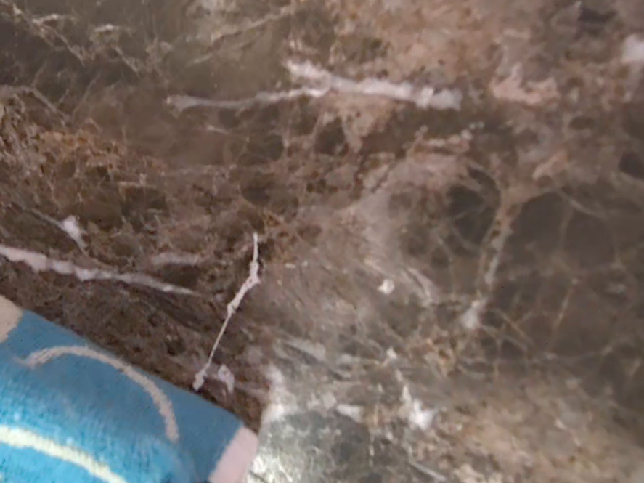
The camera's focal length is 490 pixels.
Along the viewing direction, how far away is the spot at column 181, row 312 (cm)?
15.9 centimetres

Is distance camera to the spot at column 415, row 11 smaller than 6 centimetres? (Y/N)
N

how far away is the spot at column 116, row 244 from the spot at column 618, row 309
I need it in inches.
5.7 inches

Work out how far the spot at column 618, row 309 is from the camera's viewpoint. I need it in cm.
15.7 centimetres

